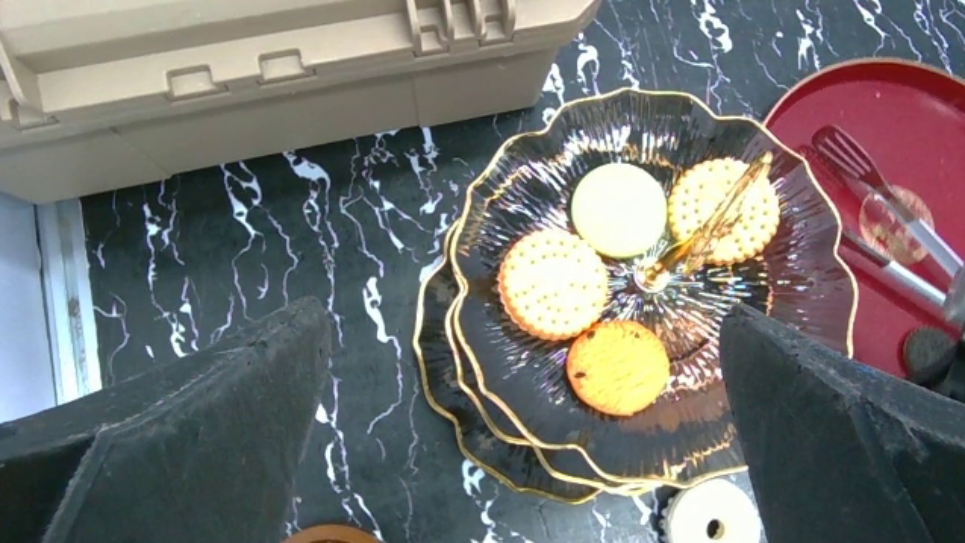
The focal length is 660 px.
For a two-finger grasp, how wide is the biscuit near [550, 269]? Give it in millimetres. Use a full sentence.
Width-wise, the biscuit near [550, 269] comes in at 47 mm.

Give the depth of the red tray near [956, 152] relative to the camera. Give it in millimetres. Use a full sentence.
The red tray near [956, 152] lies at roughly 604 mm from the camera.

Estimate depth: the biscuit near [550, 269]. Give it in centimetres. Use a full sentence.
The biscuit near [550, 269] has a depth from the camera of 28.3 cm.

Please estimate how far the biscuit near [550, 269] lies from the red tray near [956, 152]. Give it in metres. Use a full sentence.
Taking depth into account, the biscuit near [550, 269] and the red tray near [956, 152] are 0.511 m apart.

